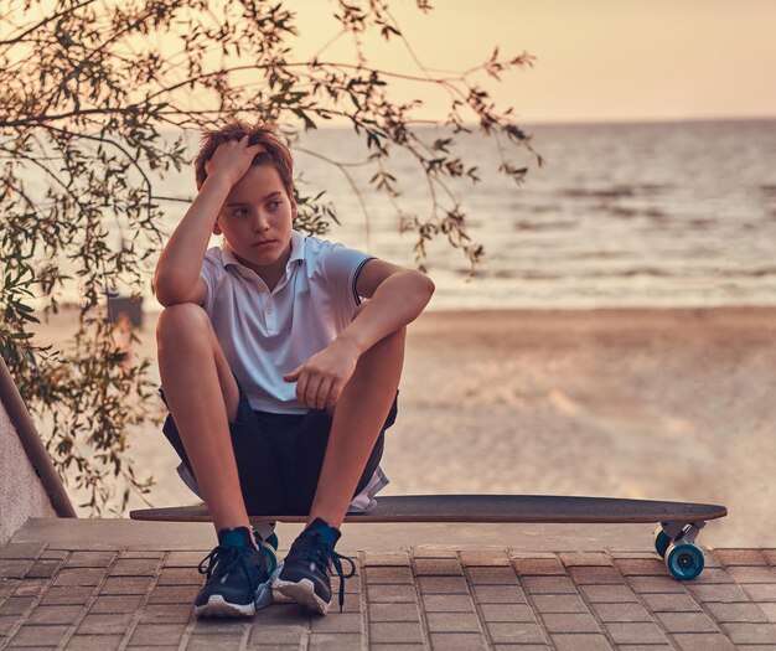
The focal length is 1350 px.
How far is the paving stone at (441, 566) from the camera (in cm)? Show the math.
Edges: (413, 567), (462, 567)
Actual size ≈ 13.5 cm
Size in the image = 462 − 413 = 49 px
Depth = focal length × actual size ÷ size in the image = 1350 × 13.5 ÷ 49 = 371.9 cm
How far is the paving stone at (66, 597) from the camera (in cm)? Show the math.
Edges: (44, 595), (91, 595)
Actual size ≈ 11.9 cm
Size in the image = 91 − 44 = 47 px
Depth = focal length × actual size ÷ size in the image = 1350 × 11.9 ÷ 47 = 341.8 cm
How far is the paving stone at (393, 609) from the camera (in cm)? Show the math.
Edges: (368, 610), (417, 610)
Actual size ≈ 12.2 cm
Size in the image = 417 − 368 = 49 px
Depth = focal length × actual size ÷ size in the image = 1350 × 12.2 ÷ 49 = 336.1 cm
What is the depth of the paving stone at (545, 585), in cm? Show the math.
Edges: (523, 586), (574, 585)
Actual size ≈ 13.6 cm
Size in the image = √((574 − 523)² + (586 − 585)²) = 51 px
Depth = focal length × actual size ÷ size in the image = 1350 × 13.6 ÷ 51 = 360.0 cm
